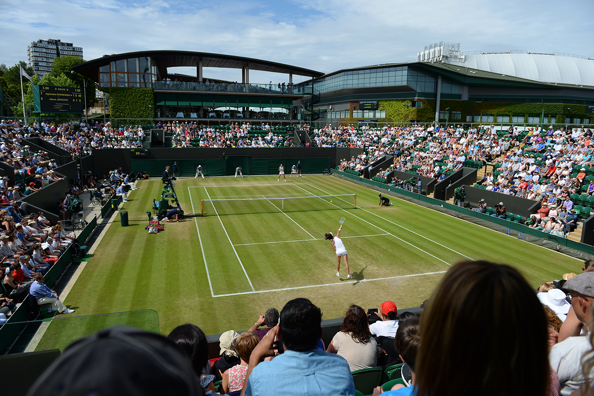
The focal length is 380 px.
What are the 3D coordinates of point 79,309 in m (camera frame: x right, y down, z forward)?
(-6.79, 3.47, 11.77)

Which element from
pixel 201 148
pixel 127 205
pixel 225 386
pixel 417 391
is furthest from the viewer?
pixel 201 148

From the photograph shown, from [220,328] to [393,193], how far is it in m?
23.8

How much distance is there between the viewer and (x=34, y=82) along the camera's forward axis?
247 feet

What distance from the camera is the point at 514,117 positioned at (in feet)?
202

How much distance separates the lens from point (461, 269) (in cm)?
160

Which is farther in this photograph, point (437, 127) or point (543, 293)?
point (437, 127)

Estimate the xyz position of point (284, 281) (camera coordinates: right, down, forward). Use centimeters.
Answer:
(-49, 317, 1430)

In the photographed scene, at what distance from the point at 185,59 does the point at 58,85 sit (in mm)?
36588

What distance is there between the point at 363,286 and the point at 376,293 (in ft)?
2.21

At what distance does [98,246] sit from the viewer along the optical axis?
18.0 metres

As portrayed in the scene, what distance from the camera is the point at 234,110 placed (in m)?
60.2

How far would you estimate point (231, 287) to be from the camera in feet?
44.9

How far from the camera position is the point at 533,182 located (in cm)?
2400

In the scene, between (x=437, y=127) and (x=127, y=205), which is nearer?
(x=127, y=205)

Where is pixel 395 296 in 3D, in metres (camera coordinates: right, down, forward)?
(3.46, 3.43, 13.21)

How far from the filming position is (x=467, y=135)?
3759 cm

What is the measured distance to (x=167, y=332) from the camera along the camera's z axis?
10586 mm

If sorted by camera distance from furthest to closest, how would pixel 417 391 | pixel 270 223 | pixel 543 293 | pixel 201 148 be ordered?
1. pixel 201 148
2. pixel 270 223
3. pixel 543 293
4. pixel 417 391

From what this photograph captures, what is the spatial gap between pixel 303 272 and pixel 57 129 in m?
34.1

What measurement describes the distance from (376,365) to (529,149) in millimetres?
29501

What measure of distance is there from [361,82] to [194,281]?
55.5 m
